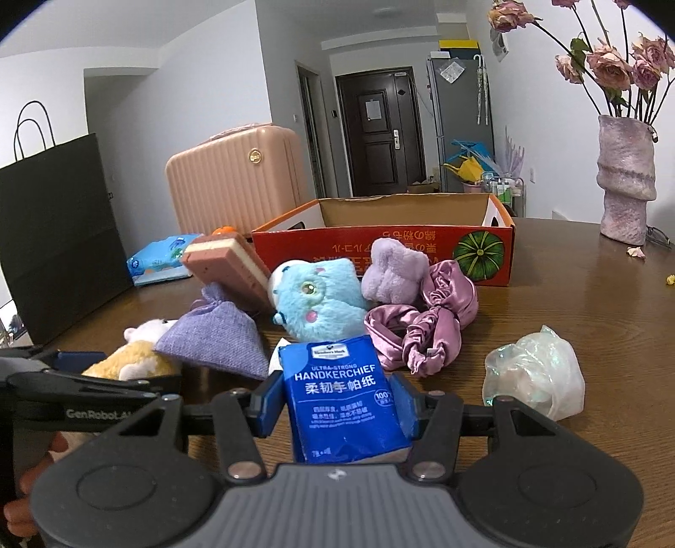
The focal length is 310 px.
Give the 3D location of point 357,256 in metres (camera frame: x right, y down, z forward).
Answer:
(0.022, -0.056, 0.362)

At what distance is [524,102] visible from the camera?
52.56 inches

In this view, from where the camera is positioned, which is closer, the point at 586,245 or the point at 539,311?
the point at 539,311

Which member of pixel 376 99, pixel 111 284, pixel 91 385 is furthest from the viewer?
pixel 376 99

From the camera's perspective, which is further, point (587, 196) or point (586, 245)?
point (587, 196)

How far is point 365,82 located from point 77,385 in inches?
196.68

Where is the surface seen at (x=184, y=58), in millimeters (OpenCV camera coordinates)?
(-1606, -2565, 2212)

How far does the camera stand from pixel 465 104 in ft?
7.53

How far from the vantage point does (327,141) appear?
11.967 feet

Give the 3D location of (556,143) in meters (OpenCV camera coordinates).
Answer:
(1.002, -0.741, 1.046)

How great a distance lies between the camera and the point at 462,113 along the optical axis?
7.716 ft

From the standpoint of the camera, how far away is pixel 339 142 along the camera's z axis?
4.15m

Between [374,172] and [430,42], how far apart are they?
2.30 meters

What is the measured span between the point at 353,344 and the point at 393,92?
4854 millimetres

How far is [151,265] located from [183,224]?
21.2 centimetres

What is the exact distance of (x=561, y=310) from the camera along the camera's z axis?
26.0 centimetres

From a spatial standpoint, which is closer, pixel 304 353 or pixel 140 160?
pixel 304 353

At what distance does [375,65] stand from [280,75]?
1.98 m

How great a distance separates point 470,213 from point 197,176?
0.55m

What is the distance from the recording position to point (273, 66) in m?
2.34

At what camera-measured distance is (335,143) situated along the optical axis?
399.4cm

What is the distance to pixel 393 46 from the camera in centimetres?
333.6

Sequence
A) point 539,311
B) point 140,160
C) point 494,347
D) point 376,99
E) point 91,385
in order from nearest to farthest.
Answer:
point 91,385 → point 494,347 → point 539,311 → point 140,160 → point 376,99
